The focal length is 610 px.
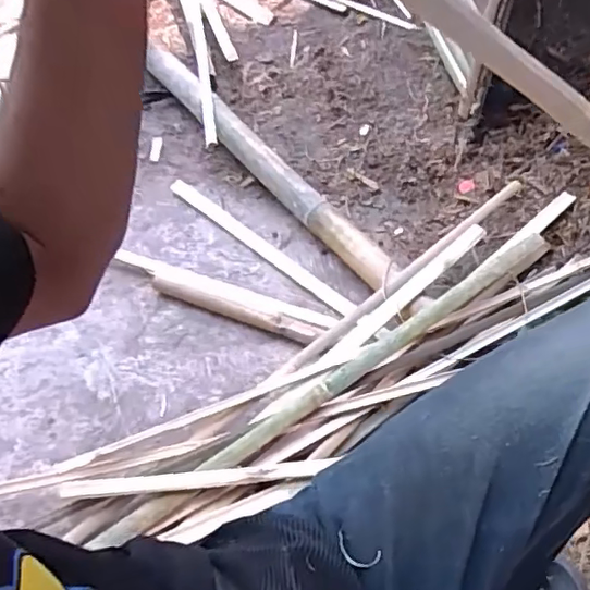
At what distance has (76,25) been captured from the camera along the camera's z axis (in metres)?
0.423

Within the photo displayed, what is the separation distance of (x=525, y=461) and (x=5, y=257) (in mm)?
375

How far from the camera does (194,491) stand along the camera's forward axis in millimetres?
888

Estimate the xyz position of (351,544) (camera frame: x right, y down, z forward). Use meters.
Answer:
(0.045, 0.192, 0.468)

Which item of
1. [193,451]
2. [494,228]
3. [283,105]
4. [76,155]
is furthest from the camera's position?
[283,105]

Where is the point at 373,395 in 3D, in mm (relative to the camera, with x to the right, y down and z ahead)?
(121, 150, 906)

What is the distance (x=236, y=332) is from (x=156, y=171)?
1.678ft

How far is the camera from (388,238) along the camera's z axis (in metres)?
1.157

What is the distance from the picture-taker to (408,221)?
116.8cm

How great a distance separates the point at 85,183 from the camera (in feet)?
1.599

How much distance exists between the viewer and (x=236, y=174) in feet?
4.500

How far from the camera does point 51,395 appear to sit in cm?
111.6

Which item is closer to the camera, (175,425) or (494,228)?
(175,425)

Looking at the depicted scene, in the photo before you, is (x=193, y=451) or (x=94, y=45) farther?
(x=193, y=451)

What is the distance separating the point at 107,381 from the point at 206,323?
0.582ft

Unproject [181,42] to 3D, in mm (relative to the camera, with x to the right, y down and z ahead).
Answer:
(-267, -645, 1726)

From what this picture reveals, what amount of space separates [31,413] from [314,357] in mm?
463

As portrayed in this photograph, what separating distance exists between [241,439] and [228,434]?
0.028m

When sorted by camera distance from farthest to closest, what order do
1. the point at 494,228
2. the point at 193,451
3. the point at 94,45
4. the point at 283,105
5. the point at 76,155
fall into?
the point at 283,105
the point at 494,228
the point at 193,451
the point at 76,155
the point at 94,45

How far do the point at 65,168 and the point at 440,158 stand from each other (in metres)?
0.865

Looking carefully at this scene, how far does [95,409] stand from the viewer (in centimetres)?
107.4

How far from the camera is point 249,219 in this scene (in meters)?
1.266

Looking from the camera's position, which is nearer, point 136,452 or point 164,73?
point 136,452
